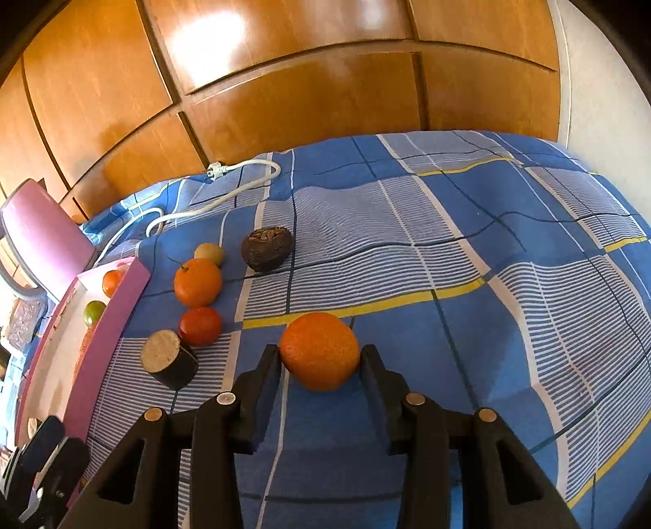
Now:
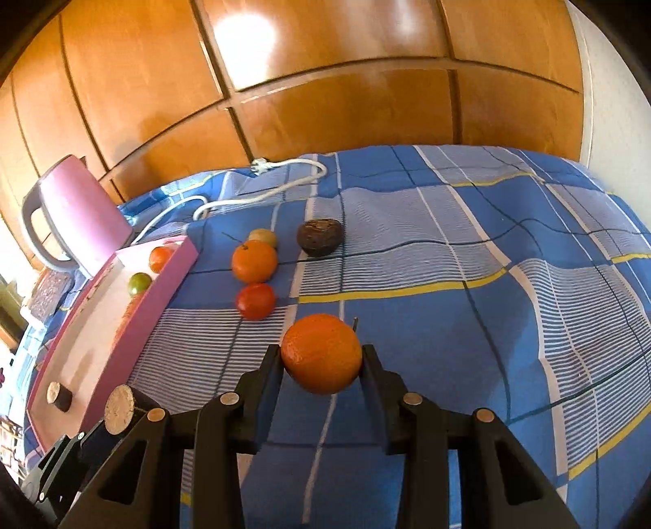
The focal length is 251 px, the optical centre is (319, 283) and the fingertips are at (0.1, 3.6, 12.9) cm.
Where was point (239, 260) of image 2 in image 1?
[181, 283]
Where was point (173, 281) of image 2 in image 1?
[125, 307]
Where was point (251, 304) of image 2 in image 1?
[196, 331]
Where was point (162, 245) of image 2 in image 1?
[115, 269]
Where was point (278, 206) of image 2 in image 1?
[226, 215]
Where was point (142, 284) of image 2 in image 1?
[96, 313]
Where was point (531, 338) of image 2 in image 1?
[516, 363]
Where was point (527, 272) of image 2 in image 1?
[509, 282]
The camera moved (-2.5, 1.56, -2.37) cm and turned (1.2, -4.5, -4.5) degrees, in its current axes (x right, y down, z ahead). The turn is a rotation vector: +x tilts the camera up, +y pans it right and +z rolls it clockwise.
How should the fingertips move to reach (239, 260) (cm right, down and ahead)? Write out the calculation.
Same point in image 1: (181, 283)
Lens distortion: too large to triangulate
Depth by eye ~ 20.3 cm
Right of the camera ~ -6.7 cm
Down from the camera ~ -2.0 cm
From the fingertips = (right, down, depth) - fingertips = (-6.7, -2.0, 20.3) - (0.1, 3.6, 12.9) = (-6.8, -5.6, 7.4) cm
Between the fingers? no
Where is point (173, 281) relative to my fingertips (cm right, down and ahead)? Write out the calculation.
Same point in image 1: (125, 307)
Lens distortion: too large to triangulate
Depth by eye ~ 23.3 cm
Right of the camera ~ -15.5 cm
Down from the camera ~ -0.3 cm
From the fingertips = (right, down, depth) - fingertips = (-15.5, -0.3, 23.3) - (0.1, 3.6, 12.9) = (-15.6, -3.9, 10.4) cm
Between the fingers? no
